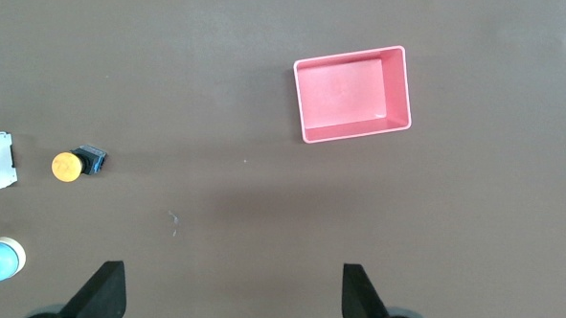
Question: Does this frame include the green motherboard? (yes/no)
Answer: No

